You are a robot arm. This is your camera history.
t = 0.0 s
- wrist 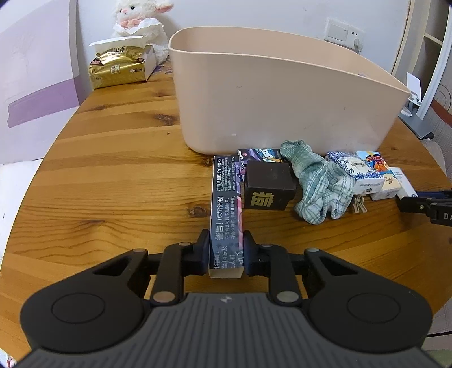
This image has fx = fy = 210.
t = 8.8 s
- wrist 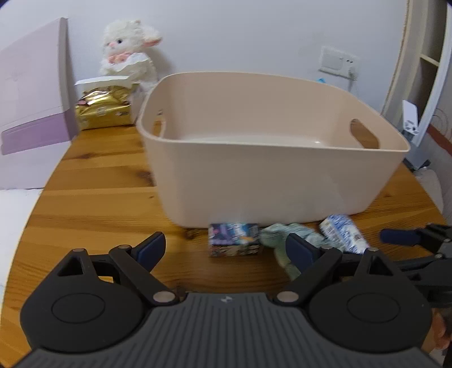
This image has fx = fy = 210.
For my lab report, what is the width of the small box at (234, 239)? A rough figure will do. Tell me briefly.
That'd be about 3 centimeters.

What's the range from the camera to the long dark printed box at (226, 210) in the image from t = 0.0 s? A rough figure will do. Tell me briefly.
I'd say 15 centimeters.

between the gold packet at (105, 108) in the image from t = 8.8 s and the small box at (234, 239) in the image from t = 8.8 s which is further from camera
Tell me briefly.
the gold packet

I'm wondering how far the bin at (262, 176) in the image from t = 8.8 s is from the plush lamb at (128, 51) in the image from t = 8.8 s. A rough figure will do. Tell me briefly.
It comes to 46 centimeters.

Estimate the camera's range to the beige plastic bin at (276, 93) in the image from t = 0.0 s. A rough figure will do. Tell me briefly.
I'd say 16 centimeters.

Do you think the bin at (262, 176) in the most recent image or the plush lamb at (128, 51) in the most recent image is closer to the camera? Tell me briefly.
The bin is nearer the lens.

